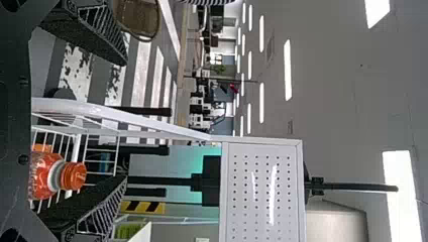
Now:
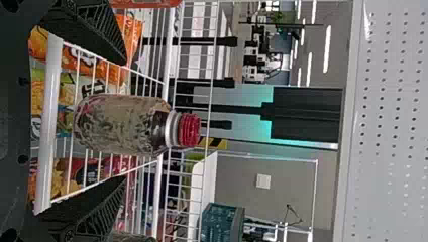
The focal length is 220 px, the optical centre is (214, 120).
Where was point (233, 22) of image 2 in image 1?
[178, 75]
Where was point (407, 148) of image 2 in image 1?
out of view
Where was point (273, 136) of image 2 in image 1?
[205, 204]
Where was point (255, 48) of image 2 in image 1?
[200, 98]
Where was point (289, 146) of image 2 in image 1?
hidden
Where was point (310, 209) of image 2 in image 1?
out of view
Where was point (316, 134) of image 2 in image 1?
hidden
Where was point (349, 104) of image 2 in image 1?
[222, 228]
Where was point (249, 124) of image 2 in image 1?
hidden
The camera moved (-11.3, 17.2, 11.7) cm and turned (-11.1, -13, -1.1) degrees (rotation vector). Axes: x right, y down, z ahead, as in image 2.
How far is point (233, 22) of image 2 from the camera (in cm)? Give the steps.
In image 1: (178, 75)
Lens distortion: small
Without the rotation = (178, 75) rotated by (11.1, 13, 1.1) degrees = (229, 29)
Parallax in y = 29 − 22 = 7 px, too small to triangulate
Depth by eye ≈ 623.4 cm
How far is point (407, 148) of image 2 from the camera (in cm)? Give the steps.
In image 1: out of view, so can't triangulate
Depth by eye ≈ 36.4 cm
